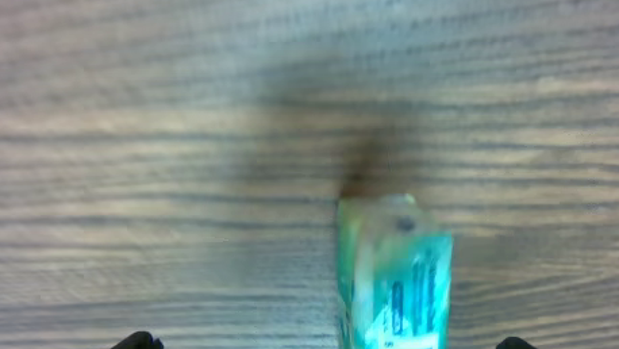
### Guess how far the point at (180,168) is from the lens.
Approx. 16.1 cm.

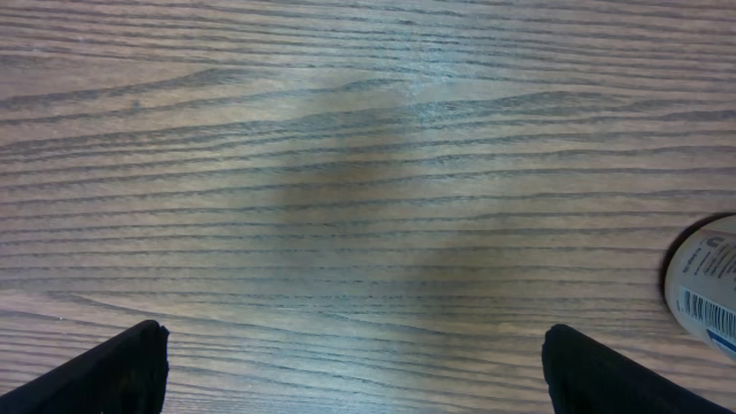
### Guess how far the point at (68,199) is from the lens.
Approx. 18.6 cm.

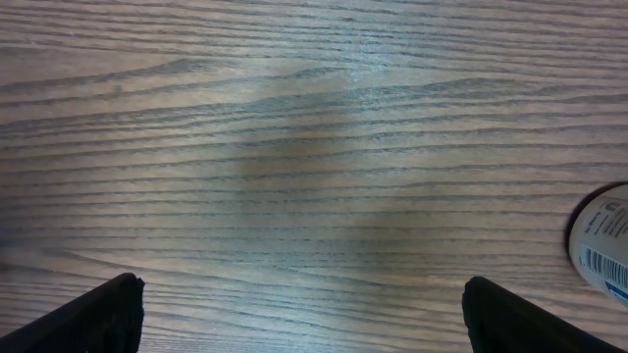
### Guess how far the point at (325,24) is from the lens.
Approx. 16.8 cm.

